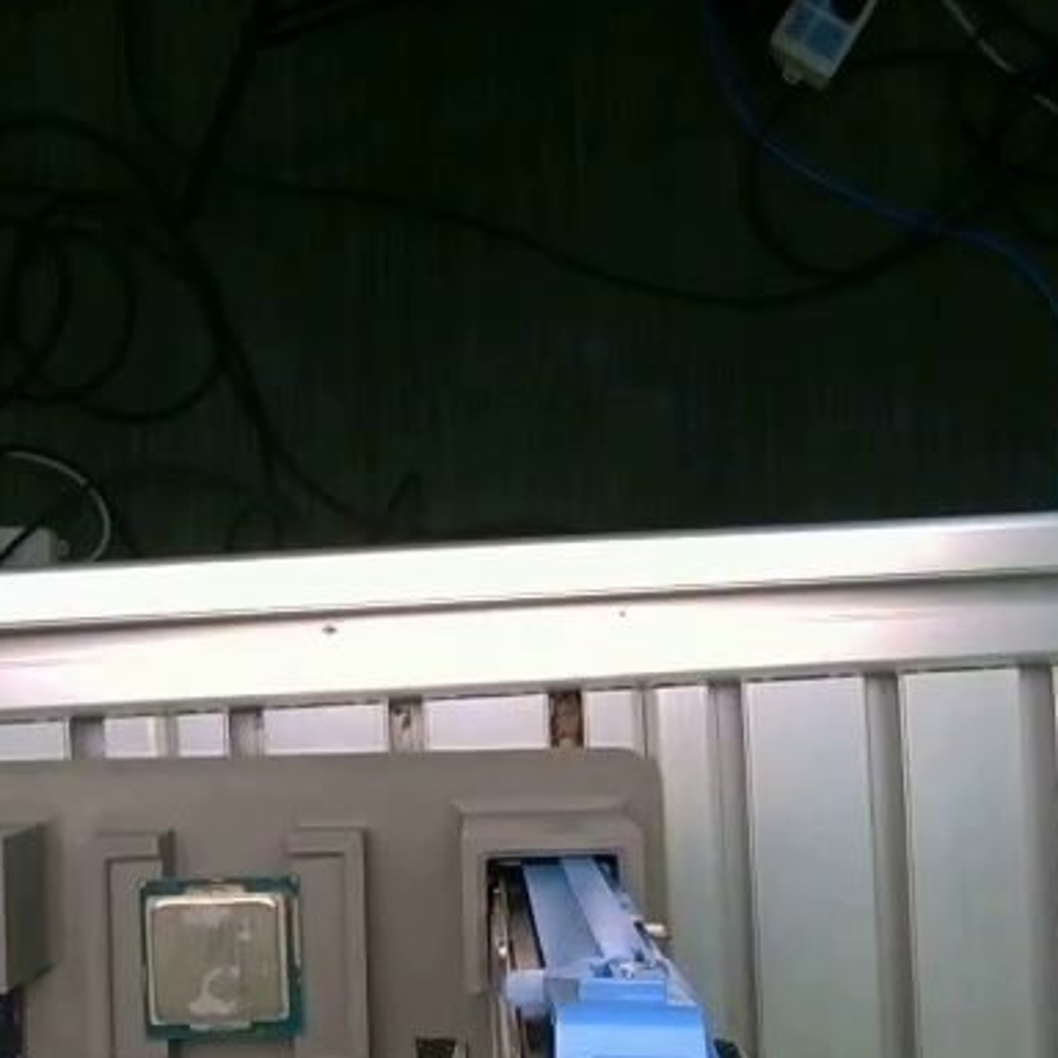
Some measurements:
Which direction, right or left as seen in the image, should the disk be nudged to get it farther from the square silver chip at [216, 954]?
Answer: Right
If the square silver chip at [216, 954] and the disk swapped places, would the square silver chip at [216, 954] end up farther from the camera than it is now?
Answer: No
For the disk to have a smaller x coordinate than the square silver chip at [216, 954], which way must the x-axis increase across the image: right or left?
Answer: Left
